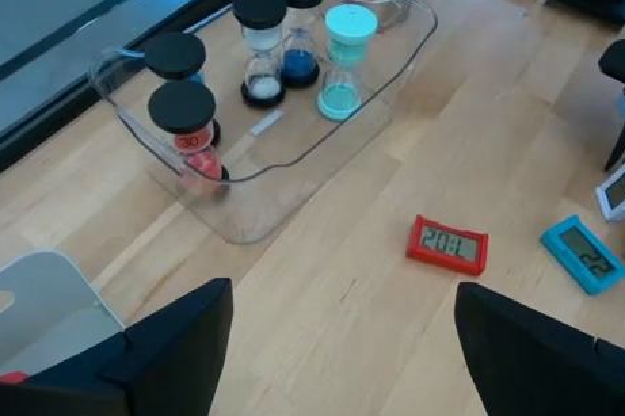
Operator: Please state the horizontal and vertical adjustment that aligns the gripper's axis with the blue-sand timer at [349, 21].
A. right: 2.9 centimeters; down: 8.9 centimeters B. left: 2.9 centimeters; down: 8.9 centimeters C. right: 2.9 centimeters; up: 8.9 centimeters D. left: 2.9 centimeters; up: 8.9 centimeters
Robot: C.
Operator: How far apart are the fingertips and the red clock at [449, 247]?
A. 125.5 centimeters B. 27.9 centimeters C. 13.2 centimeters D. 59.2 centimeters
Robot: B.
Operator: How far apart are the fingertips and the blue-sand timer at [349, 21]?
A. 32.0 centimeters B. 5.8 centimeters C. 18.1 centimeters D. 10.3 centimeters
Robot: A.
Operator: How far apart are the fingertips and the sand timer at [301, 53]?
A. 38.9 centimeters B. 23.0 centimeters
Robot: A.
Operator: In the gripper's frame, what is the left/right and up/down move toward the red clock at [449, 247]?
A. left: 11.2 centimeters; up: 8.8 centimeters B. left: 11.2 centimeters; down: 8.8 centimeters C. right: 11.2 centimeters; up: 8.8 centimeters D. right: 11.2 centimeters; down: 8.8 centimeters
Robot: D.
